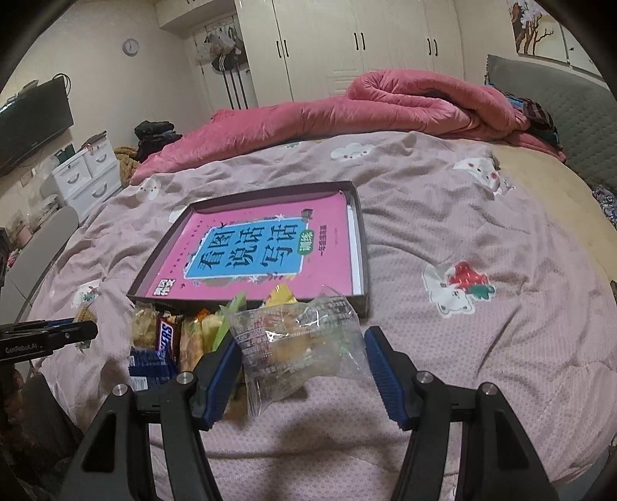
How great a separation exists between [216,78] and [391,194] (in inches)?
137.76

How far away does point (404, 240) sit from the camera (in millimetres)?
276

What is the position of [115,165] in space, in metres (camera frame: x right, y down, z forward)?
(-1.358, -0.746, 1.159)

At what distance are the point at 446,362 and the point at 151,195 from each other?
0.740 m

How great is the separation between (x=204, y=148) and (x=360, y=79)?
0.695 m

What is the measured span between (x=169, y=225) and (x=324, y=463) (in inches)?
16.89

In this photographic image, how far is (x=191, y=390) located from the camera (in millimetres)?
66

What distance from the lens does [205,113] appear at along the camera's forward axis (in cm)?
266.8

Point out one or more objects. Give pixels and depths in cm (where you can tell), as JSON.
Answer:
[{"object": "clear-wrapped snack packet", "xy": [292, 347]}, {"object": "pink book", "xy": [261, 251], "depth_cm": 30.8}, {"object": "dark shallow box tray", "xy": [363, 246], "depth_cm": 25.3}, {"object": "rolled pink quilt", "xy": [386, 107], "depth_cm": 61.1}, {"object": "grey headboard", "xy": [570, 115]}]

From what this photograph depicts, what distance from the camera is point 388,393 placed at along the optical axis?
75 mm

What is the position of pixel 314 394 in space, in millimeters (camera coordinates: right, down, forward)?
(7, 98, 168)

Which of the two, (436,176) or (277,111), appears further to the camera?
(277,111)

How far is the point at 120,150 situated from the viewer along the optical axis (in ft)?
4.025

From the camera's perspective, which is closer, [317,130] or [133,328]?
[133,328]

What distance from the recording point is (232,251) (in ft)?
1.048

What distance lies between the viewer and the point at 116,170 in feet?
3.840

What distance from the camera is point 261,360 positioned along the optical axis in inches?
3.92

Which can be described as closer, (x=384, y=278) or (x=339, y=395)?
(x=339, y=395)
